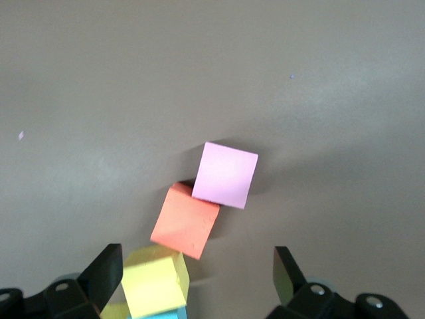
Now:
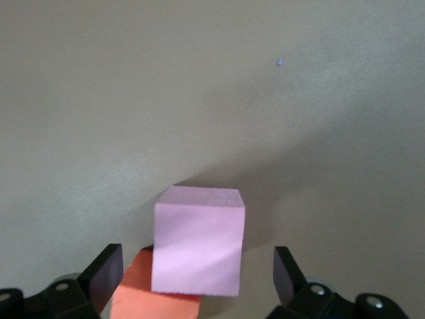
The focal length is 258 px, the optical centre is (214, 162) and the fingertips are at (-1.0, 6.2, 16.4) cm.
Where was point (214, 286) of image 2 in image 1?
[229, 199]
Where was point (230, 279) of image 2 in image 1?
[240, 196]
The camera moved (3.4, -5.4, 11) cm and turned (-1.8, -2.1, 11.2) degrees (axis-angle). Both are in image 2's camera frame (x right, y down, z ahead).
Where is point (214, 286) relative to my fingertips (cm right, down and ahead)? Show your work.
Match in image 1: (229, 199)
Lens distortion: small
With the camera's turn undone = (229, 199) rotated by (1.8, 2.1, -11.2) degrees = (244, 186)
Shift in y = 186 - 286 = -100 px
Pixels from centre = 186 - 162 = 24 px
Depth = (focal length * move down - pixels from centre * move ahead) / shift = (258 * (-5.4) - 24 * 11) / (-100) = (-1393.2 - 264) / (-100) = -1657.2 / (-100) = 16.6 cm
Right of the camera = (x - centre x) * depth / focal length = (214 - 214) * 16.6 / 258 = 0.0 cm
Down from the camera = (y - centre y) * depth / focal length = (286 - 162) * 16.6 / 258 = 8.0 cm
From the fingertips = (right, down, depth) - fingertips = (0.0, 8.0, 16.6) - (-1.0, 6.2, 16.4) = (1.0, 1.8, 0.2) cm
Would closing now pinch that exact spot? maybe
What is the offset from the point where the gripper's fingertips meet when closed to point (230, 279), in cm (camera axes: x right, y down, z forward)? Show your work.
Match in image 1: (240, 196)
Lens distortion: small
With the camera's turn undone = (240, 196) rotated by (1.8, 2.1, -11.2) degrees = (255, 181)
Shift in y = 181 - 279 = -98 px
Pixels from centre = 181 - 162 = 19 px
Depth = (focal length * move down - pixels from centre * move ahead) / shift = (258 * (-5.4) - 19 * 11) / (-98) = (-1393.2 - 209) / (-98) = -1602.2 / (-98) = 16.3 cm
Right of the camera = (x - centre x) * depth / focal length = (230 - 214) * 16.3 / 258 = 1.0 cm
Down from the camera = (y - centre y) * depth / focal length = (279 - 162) * 16.3 / 258 = 7.4 cm
From the fingertips = (right, down, depth) - fingertips = (1.0, 7.4, 16.3) - (-1.0, 6.2, 16.4) = (2.0, 1.2, -0.1) cm
Would closing now pinch that exact spot? maybe
